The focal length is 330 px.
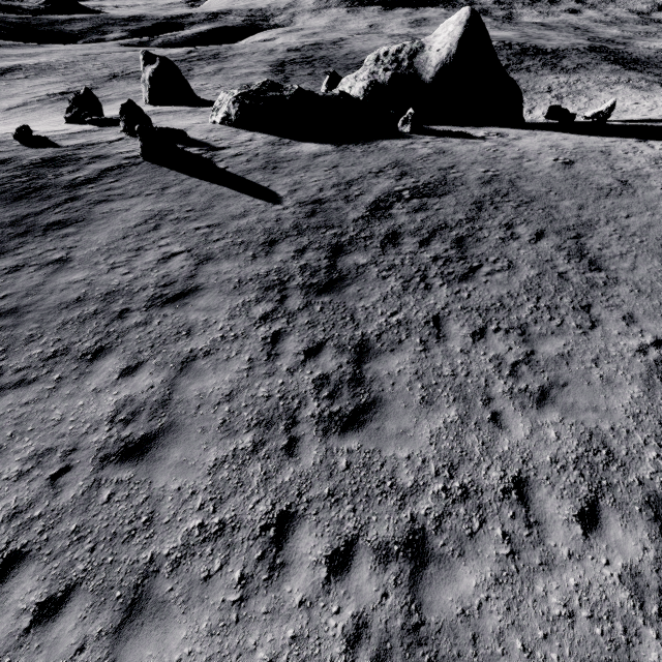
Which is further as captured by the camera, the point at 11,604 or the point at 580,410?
the point at 580,410

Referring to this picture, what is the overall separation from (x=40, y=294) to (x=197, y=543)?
26.7 feet

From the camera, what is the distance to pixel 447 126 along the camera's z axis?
22.6 meters

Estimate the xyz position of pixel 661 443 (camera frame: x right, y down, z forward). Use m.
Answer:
(6.28, 2.13, 6.29)

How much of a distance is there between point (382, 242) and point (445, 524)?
8251mm

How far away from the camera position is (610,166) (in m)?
15.7

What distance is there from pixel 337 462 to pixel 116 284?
7.87 meters

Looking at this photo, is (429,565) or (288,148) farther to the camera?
(288,148)

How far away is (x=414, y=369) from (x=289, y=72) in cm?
6031

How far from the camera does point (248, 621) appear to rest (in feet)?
15.0

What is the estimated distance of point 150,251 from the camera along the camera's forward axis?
10352 millimetres

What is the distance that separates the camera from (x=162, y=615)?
461 cm

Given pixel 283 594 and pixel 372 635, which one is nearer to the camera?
pixel 372 635

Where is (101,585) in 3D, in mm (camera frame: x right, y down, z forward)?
(-3347, 3725, 4836)

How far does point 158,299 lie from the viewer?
29.3 ft

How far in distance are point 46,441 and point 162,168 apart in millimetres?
12429

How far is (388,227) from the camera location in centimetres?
1162

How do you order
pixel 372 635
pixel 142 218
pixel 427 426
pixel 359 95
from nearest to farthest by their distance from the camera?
pixel 372 635 < pixel 427 426 < pixel 142 218 < pixel 359 95

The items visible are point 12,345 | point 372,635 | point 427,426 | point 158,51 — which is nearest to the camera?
point 372,635

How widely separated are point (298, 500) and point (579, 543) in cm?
449

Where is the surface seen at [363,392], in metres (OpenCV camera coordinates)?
(0.70, 1.32, 7.09)

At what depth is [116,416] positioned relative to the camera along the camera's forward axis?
6684 mm

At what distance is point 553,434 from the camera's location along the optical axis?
6.42 metres
